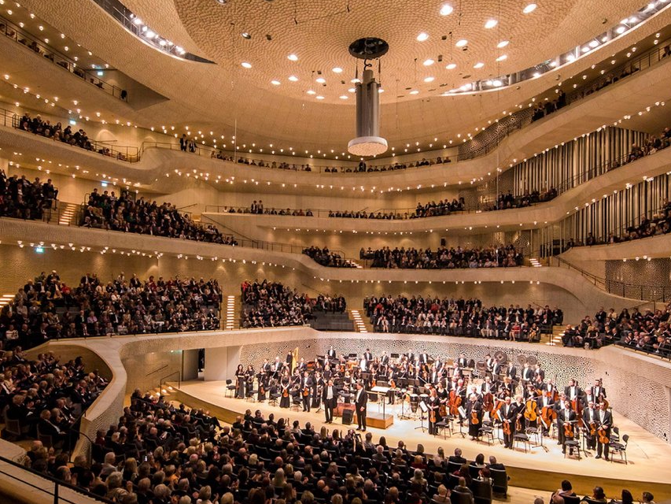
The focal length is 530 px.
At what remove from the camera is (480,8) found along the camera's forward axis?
1156 centimetres

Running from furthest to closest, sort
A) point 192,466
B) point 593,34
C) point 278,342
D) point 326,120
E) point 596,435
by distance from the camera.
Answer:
1. point 326,120
2. point 278,342
3. point 593,34
4. point 596,435
5. point 192,466

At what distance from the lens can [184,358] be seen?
23.2 metres

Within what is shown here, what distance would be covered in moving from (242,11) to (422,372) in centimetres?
1331

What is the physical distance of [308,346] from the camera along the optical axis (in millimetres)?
25684

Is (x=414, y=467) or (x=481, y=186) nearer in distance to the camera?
(x=414, y=467)

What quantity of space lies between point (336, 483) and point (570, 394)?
12.1 meters

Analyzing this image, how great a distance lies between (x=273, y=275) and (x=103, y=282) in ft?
31.5

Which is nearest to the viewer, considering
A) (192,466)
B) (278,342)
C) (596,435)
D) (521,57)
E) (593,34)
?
(192,466)

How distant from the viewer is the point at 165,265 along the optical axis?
25312 mm

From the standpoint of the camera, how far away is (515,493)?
1100 cm

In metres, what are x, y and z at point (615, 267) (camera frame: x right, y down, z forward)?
(11.66, 0.72, 22.77)

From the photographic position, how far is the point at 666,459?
12.9 metres

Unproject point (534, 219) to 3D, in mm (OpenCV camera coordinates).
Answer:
(9693, -1505, 26691)

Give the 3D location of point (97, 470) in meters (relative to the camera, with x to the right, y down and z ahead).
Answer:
(-3.46, 3.18, 7.40)

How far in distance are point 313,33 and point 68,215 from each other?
14.3 metres

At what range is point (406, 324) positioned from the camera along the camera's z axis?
82.7 feet

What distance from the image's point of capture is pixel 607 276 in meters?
23.1

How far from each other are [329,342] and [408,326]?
3962mm

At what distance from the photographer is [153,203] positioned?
27.2 m

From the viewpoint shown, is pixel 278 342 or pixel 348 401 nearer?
pixel 348 401

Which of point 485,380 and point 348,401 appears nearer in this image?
point 348,401

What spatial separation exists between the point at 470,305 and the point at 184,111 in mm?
17185
